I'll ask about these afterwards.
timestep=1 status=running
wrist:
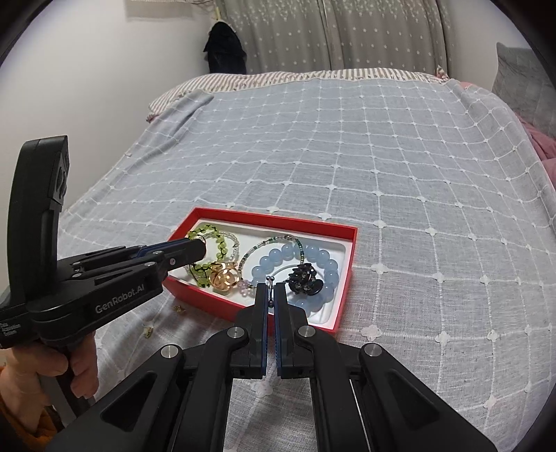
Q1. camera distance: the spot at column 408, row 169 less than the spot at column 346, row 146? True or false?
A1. True.

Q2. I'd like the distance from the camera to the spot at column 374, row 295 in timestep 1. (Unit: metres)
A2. 0.184 m.

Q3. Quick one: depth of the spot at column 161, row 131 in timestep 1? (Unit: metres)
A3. 0.736 m.

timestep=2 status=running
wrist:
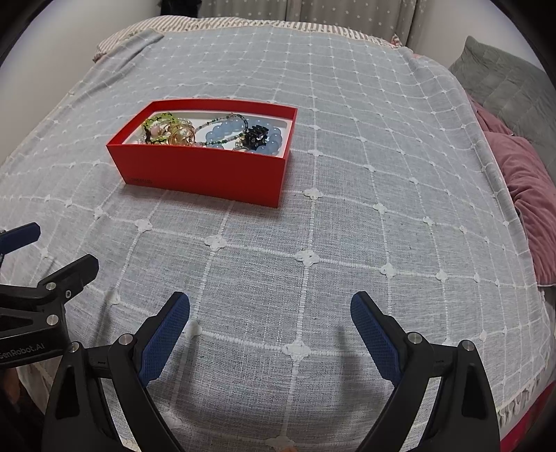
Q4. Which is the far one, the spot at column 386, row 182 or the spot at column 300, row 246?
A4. The spot at column 386, row 182.

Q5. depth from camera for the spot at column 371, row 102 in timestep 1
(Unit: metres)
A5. 0.526 m.

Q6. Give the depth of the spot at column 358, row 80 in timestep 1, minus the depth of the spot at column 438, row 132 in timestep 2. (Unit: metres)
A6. 0.218 m.

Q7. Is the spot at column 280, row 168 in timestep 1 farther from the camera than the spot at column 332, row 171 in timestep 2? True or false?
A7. True.

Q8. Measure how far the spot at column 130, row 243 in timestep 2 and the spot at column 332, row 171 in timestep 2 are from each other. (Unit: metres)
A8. 0.219 m.

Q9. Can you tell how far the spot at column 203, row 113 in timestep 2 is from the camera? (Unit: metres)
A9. 0.206 m.

